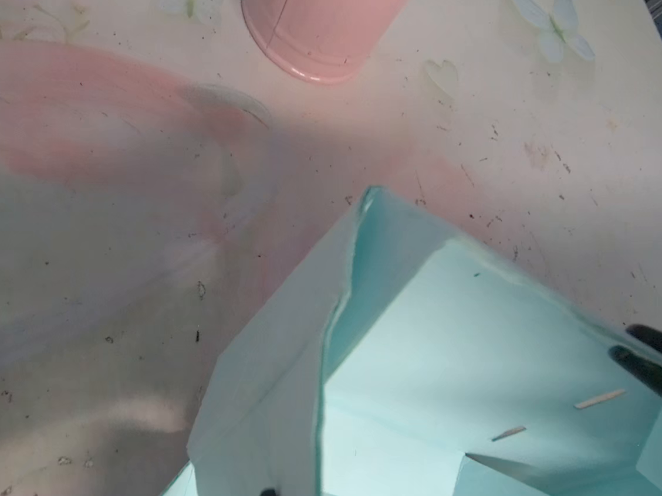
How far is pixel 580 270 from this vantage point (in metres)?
0.348

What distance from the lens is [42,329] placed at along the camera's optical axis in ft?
0.512

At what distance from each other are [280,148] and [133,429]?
0.166m

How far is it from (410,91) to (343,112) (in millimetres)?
69

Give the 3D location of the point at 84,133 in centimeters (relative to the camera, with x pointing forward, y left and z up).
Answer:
(19.1, 12.7, 5.4)

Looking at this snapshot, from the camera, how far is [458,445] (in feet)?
0.681

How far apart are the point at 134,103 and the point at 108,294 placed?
10.0 cm

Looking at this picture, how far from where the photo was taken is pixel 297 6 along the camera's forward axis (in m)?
0.232

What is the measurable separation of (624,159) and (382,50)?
279 mm

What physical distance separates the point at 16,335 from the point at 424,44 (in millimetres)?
339

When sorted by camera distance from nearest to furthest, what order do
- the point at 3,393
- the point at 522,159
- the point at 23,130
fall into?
the point at 3,393 < the point at 23,130 < the point at 522,159

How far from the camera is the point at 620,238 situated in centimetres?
39.0

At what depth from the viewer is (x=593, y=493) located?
0.194 metres

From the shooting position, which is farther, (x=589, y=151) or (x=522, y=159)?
(x=589, y=151)

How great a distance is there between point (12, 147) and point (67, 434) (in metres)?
0.127

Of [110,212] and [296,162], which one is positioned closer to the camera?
[110,212]

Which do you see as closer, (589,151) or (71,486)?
(71,486)

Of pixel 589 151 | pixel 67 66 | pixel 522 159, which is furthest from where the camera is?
pixel 589 151

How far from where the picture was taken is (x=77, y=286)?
0.168 metres

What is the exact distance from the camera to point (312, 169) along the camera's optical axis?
25.2 centimetres

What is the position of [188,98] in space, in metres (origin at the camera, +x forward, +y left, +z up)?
(0.226, 0.084, 0.080)

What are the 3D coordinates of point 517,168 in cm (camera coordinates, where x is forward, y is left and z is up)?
(35.0, -14.8, 5.8)

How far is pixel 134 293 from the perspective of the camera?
179 mm
